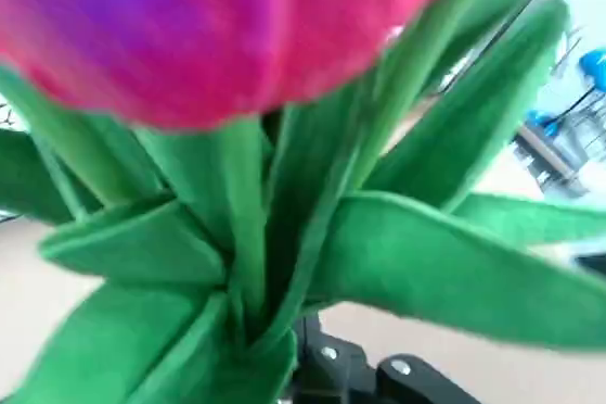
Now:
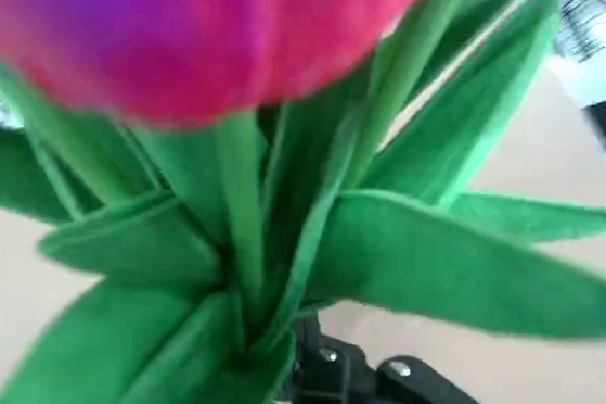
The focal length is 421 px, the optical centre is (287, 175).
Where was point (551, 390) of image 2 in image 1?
out of view
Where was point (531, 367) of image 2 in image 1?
out of view
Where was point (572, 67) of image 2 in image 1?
[599, 170]
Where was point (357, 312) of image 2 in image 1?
out of view
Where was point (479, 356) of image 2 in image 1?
out of view
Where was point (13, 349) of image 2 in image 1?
out of view
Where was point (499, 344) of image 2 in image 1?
out of view
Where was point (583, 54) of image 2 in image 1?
out of view
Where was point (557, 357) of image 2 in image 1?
out of view
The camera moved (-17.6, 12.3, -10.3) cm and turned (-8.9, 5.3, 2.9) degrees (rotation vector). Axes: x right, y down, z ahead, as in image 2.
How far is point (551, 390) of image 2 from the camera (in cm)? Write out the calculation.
Match in image 1: out of view, so can't triangulate
Depth ≈ 67.5 cm
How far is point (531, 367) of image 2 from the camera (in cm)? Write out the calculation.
Match in image 1: out of view, so can't triangulate
Depth ≈ 67.9 cm
